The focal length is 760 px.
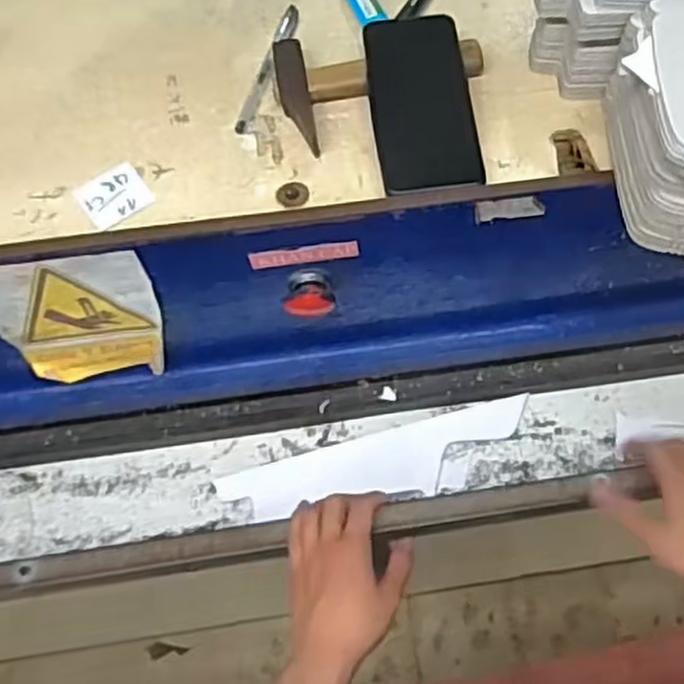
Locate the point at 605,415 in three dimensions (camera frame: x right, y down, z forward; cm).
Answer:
(26.0, 7.1, 73.4)

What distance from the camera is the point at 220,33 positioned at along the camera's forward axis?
0.656 meters

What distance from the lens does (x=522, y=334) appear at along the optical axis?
70.6cm

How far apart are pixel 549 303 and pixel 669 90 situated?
271 millimetres

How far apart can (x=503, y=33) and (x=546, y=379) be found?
1.091 feet

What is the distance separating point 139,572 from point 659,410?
50.0 centimetres

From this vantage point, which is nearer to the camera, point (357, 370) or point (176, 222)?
point (176, 222)

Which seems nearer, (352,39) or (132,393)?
(352,39)

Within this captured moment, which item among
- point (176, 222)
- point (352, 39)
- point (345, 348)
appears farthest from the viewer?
point (345, 348)

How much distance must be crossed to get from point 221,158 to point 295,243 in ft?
0.307

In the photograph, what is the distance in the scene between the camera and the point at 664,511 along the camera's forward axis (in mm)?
612

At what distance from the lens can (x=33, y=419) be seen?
74.0 cm

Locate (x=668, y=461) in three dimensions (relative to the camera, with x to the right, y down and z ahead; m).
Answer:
(0.280, 0.101, 0.638)

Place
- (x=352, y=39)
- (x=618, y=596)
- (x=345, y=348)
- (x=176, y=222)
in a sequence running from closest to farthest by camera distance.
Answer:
(x=176, y=222)
(x=352, y=39)
(x=345, y=348)
(x=618, y=596)

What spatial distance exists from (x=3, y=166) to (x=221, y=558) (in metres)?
0.368

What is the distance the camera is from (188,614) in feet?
5.561

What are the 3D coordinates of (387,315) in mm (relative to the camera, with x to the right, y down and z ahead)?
(42, -26, 670)

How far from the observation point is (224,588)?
5.580ft

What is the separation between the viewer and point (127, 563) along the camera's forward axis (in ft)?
2.341

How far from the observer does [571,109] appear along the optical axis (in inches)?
22.71

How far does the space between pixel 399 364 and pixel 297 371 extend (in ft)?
0.314

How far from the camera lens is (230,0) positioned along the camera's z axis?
2.218 ft

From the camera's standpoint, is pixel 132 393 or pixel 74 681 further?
pixel 74 681
